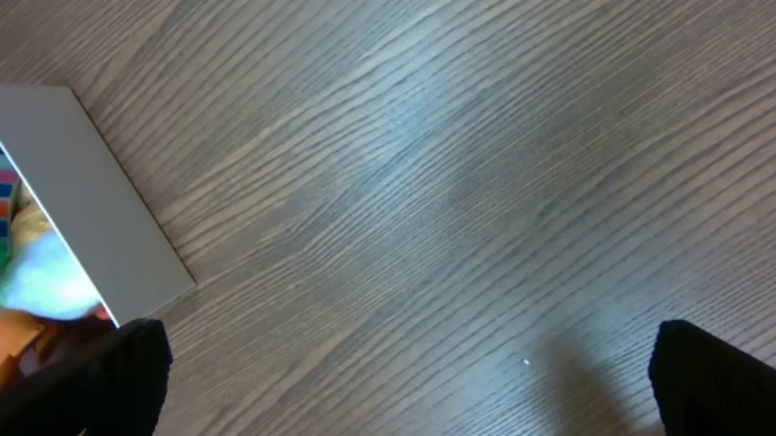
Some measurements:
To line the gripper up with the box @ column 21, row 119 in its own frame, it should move 25.9 cm left and 4.4 cm down.
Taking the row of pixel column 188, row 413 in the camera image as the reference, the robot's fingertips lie above it.
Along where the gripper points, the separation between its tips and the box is 24.9 cm.
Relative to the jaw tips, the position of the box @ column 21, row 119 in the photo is higher.
